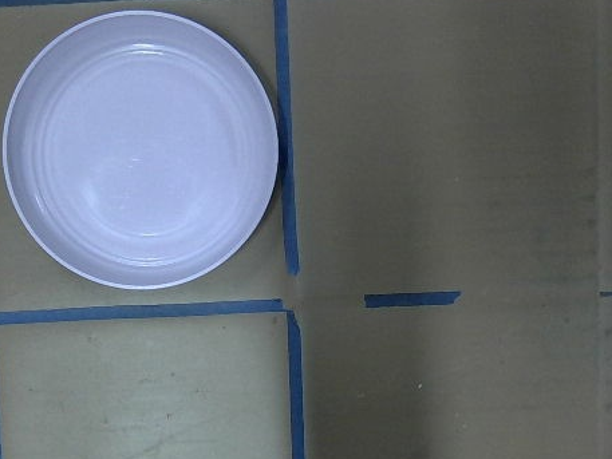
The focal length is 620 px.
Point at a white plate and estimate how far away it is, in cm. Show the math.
Position in the image: (141, 149)
Edge pixels: (140, 11), (140, 289)
Apparent size = 289 - 11 = 278 px
True size ≈ 20.1 cm
Distance = focal length * true size / apparent size = 620 * 20.1 / 278 = 44.8 cm
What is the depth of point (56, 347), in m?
0.484
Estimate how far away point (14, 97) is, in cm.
44.5
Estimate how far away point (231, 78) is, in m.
0.457
